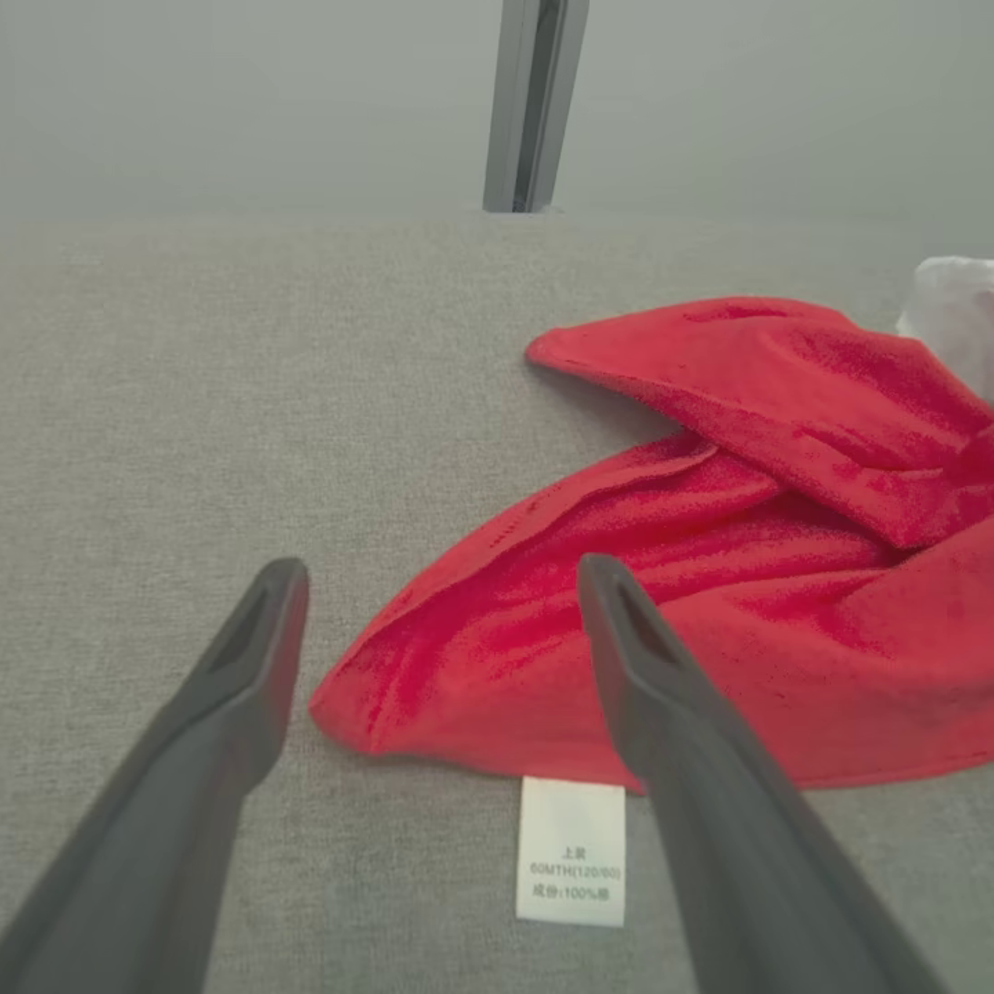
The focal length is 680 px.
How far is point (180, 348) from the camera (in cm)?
27.9
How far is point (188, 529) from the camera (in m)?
0.216
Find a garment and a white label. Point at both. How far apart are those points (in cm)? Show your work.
Garment: pixel (962, 577), depth ≈ 17.6 cm
White label: pixel (570, 816), depth ≈ 16.9 cm
Gap in the image plane ≈ 12.1 cm
Depth gap = 17.6 − 16.9 = 0.7 cm
Total distance = √(gap in the image plane² + depth gap²) = √(12.1² + 0.7²) = 12.1 cm
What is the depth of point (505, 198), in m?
0.671
